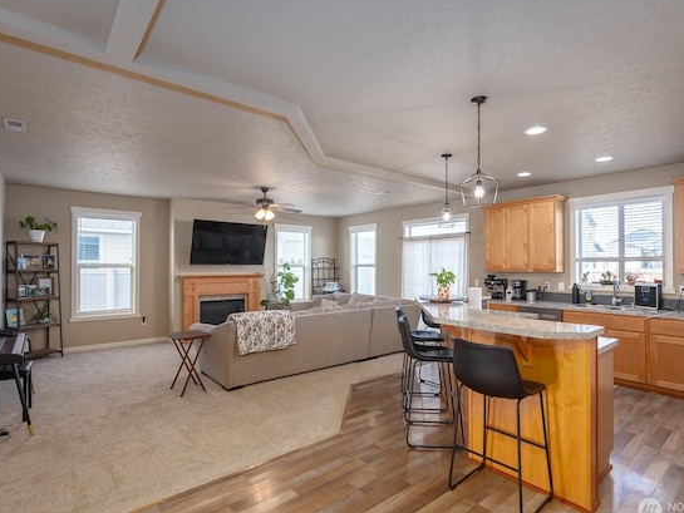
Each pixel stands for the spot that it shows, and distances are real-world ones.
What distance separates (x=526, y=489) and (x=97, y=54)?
3784mm

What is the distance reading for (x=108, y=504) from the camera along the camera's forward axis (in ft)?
7.73

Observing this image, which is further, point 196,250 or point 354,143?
point 196,250

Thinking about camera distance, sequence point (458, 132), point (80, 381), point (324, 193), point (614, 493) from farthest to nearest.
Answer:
point (324, 193)
point (80, 381)
point (458, 132)
point (614, 493)

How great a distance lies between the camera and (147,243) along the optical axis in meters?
7.22

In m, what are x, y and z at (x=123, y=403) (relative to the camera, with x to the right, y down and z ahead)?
(-2.30, 1.55, 4.06)

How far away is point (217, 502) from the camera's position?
2.34 m

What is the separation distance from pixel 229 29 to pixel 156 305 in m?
6.36

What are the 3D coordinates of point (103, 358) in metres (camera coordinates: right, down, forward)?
(-3.70, 1.58, 5.98)

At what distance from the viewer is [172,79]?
2.55 metres

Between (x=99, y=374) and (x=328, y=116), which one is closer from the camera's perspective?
(x=328, y=116)

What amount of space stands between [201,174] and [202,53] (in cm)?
321

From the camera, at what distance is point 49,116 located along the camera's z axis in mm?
3234

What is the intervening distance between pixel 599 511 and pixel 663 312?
3112mm

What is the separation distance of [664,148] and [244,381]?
527 cm

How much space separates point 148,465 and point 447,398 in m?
2.60

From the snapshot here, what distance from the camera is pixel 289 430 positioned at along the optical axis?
130 inches

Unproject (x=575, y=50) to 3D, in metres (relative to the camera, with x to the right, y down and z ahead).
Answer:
(1.37, -1.21, 2.20)

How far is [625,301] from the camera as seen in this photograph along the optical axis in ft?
15.9

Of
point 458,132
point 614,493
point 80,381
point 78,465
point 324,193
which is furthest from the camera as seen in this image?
point 324,193

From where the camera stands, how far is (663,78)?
8.23ft

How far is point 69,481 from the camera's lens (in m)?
2.63

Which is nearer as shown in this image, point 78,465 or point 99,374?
point 78,465
